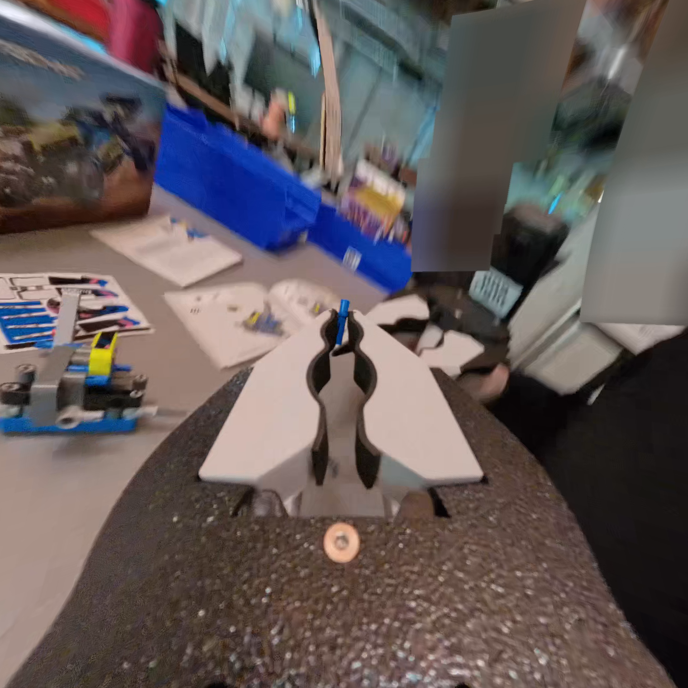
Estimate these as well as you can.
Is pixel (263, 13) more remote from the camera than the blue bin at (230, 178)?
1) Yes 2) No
1)
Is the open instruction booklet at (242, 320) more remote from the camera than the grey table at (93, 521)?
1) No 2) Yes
2)
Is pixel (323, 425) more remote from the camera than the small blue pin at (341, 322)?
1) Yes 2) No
2)
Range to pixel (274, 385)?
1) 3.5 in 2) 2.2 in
1)
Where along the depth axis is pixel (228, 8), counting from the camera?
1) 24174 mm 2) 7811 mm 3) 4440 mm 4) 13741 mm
3)
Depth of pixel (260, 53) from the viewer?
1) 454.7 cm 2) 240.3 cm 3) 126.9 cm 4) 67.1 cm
1)
